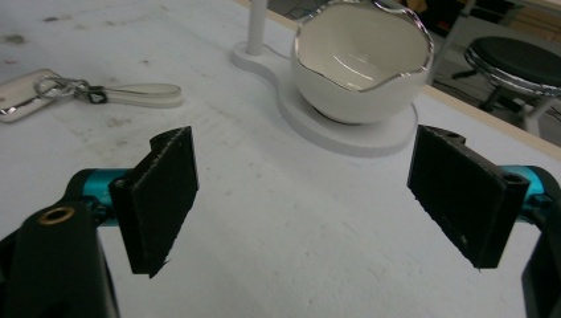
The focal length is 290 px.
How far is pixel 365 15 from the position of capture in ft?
0.989

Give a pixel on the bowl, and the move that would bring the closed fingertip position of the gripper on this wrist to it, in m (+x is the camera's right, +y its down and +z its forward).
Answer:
[360,62], offset (0.083, -0.117, 0.218)

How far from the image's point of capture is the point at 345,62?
328mm

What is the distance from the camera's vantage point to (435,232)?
0.243 m

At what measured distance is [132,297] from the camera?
6.93 inches

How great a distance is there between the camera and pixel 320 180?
263mm

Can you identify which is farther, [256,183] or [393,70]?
[393,70]

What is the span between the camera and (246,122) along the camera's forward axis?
0.995 ft

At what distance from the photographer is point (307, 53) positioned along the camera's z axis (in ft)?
0.978

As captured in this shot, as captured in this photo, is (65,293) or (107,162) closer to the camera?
(65,293)

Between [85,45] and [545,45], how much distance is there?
1805mm

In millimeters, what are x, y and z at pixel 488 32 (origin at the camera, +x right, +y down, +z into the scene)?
(1060, -641, 1450)

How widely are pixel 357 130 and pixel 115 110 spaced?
247 millimetres

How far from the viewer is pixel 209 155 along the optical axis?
10.38 inches

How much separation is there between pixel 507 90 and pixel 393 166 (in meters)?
1.980

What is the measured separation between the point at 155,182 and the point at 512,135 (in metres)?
0.468

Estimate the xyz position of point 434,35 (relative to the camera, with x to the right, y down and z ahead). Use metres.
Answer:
(1.317, -1.053, 2.438)

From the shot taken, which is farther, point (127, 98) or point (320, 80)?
point (127, 98)
